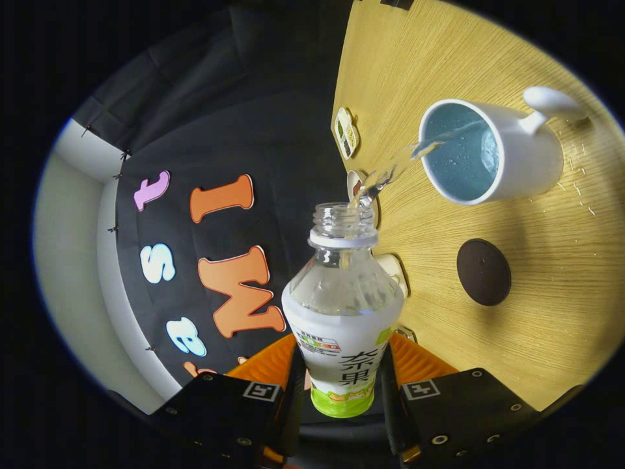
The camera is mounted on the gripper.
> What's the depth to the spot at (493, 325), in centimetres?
~21.6 cm.
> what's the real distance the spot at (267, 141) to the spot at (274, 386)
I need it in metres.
~0.975 m.
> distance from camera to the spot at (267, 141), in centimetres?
~85.4 cm.
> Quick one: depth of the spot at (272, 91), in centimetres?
~91.0 cm.
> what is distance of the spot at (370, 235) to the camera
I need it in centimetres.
~9.2 cm.
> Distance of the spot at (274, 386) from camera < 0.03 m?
No.
